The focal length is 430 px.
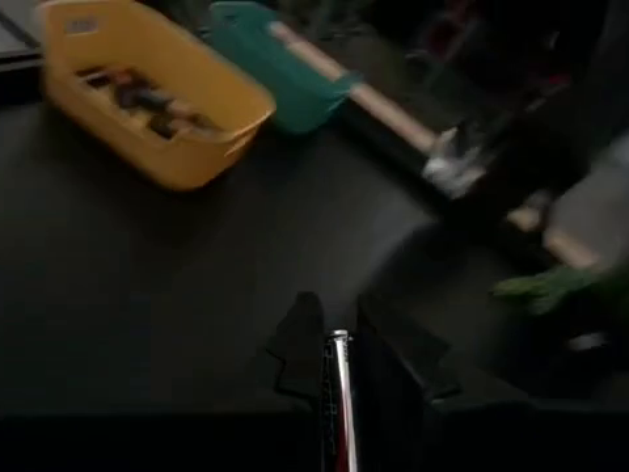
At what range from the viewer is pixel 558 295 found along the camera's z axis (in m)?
0.43

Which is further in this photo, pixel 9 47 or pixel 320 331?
pixel 9 47

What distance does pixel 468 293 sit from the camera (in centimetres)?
40.2

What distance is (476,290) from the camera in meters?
0.41

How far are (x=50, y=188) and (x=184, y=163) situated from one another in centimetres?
8.2

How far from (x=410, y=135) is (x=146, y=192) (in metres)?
0.40

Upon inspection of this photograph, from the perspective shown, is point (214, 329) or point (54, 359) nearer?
point (54, 359)

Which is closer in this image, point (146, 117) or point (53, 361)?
point (53, 361)

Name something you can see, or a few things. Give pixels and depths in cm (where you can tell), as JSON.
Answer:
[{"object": "silver battery", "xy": [340, 392]}, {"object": "yellow tray", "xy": [193, 150], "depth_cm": 27.6}]

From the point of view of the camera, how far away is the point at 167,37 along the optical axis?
1.112ft

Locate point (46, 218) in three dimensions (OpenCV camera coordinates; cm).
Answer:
(-15.4, -1.0, 23.8)

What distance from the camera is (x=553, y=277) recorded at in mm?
442

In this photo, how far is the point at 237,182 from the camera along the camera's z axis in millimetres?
344

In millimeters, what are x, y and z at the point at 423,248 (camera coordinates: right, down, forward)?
(106, 12, 416)

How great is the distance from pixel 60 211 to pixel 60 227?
0.01 meters

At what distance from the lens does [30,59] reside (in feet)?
0.97

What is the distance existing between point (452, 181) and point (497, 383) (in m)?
0.47

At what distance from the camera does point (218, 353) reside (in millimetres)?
234
